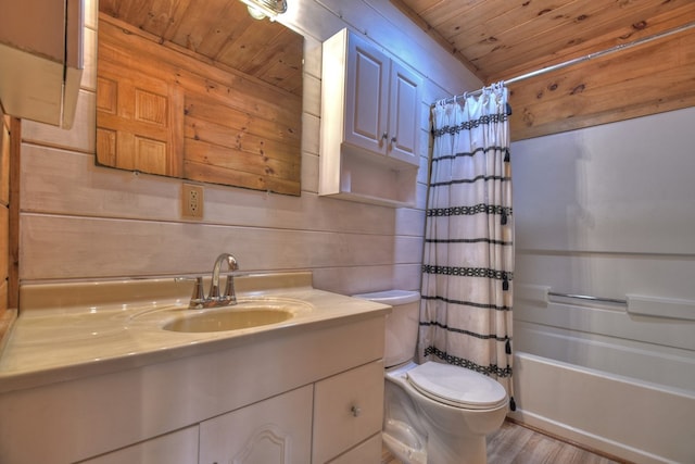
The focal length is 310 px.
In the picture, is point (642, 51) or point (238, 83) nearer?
point (238, 83)

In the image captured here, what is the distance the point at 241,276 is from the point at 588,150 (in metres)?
2.38

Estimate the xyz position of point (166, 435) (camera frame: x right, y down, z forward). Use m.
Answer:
(-0.35, 0.40, 0.60)

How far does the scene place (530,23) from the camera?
192cm

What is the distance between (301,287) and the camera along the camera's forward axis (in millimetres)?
1332

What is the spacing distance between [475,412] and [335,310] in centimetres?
70

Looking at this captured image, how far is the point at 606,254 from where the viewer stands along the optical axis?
80.0 inches

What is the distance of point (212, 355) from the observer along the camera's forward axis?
25.7 inches

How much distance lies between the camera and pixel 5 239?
0.74 m

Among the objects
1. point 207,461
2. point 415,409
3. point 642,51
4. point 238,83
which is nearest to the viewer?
point 207,461

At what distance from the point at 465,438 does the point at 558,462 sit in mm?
659

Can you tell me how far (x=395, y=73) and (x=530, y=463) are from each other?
2.04 meters

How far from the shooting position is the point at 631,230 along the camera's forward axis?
1.95 m

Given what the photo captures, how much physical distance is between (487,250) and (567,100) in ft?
4.56

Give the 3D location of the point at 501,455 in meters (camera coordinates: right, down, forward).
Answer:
(0.77, 1.12, 1.53)

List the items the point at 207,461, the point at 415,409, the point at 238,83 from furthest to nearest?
the point at 415,409
the point at 238,83
the point at 207,461

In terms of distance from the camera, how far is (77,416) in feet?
1.70

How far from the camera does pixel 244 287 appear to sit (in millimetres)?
1165

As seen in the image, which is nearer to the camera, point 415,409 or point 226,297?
point 226,297

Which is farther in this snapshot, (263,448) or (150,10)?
(150,10)

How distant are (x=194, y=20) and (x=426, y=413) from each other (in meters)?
1.76

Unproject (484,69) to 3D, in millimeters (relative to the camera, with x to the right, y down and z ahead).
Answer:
(1100, -1304, 2449)

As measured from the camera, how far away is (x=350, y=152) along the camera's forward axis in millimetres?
1515
